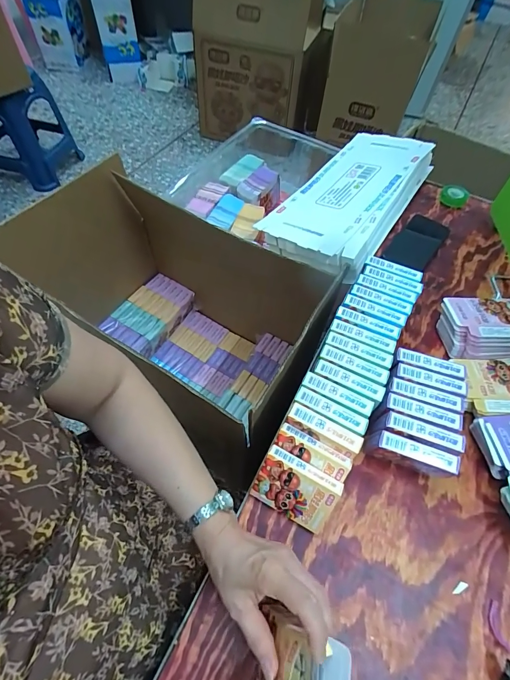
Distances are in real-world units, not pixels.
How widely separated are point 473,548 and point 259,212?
2.324 ft

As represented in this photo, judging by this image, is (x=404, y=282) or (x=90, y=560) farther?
(x=404, y=282)

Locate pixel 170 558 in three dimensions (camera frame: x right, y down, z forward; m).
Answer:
(-0.106, 0.275, 0.436)

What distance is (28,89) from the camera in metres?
1.55

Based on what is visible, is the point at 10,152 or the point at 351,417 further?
the point at 10,152

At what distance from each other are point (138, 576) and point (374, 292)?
18.68 inches

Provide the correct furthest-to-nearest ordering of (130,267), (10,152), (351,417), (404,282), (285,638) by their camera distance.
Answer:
(10,152), (130,267), (404,282), (351,417), (285,638)

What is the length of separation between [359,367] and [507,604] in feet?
1.00

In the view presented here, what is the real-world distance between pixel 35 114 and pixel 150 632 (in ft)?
8.89

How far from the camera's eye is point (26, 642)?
0.664 ft

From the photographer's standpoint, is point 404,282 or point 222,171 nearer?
point 404,282

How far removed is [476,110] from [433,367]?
2.38 metres

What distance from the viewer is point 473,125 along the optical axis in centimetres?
205.3

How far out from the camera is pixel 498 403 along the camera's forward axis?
1.612 ft

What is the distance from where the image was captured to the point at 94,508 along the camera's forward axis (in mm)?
350

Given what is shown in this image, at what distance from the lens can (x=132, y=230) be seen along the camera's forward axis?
880 mm

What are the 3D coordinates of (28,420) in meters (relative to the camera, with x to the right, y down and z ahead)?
(-0.146, 0.052, 0.223)

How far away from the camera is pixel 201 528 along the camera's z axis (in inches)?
13.59

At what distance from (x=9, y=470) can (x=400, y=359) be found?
438 millimetres

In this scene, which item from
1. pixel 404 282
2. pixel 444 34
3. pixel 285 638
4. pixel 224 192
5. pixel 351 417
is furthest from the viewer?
pixel 444 34

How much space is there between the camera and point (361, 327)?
0.50 metres

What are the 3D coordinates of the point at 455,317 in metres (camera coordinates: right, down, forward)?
(0.318, -0.036, 0.550)

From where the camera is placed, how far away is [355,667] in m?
0.35
